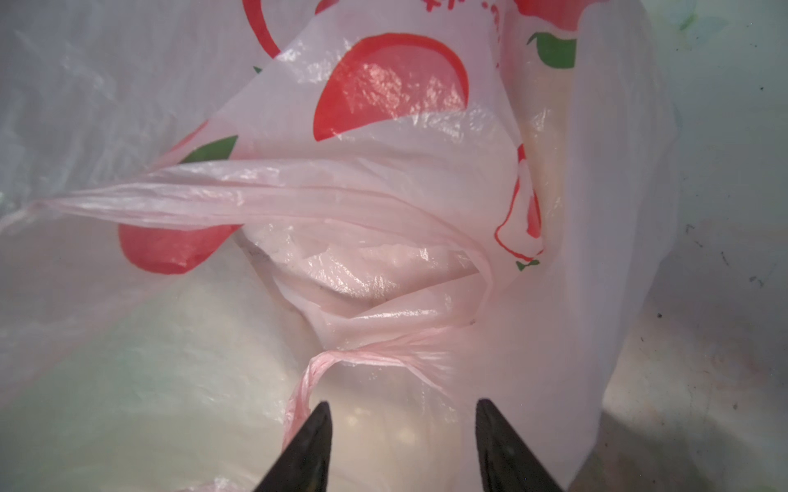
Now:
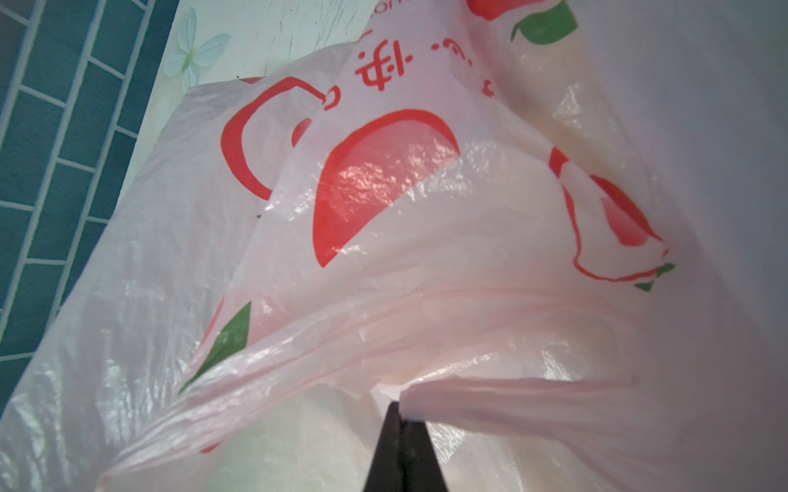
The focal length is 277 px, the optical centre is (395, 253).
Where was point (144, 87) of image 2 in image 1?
out of view
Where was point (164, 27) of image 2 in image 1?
out of view
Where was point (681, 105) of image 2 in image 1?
[629, 134]
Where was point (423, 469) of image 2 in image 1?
on the gripper
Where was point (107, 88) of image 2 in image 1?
out of view
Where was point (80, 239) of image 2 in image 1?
out of view
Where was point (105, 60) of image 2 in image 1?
out of view
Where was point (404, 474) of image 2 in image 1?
on the gripper
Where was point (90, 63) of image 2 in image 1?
out of view
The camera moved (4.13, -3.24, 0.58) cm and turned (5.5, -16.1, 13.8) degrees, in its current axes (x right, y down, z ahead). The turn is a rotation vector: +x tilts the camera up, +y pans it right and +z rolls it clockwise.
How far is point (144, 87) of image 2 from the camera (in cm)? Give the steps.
Match in image 1: out of view, so can't triangulate
Estimated depth ≈ 39.3 cm
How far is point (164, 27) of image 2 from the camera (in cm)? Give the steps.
Match in image 1: out of view, so can't triangulate
Estimated depth ≈ 38.8 cm
